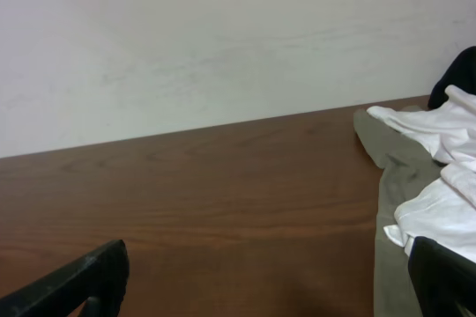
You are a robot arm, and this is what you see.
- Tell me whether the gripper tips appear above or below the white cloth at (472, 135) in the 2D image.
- Below.
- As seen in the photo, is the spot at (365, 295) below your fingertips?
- Yep.
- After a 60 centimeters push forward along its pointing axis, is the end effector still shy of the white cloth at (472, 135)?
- Nope.
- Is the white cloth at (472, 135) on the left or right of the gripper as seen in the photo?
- Right.
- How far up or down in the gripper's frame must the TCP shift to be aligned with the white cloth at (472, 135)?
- Down by 5.3 centimeters.
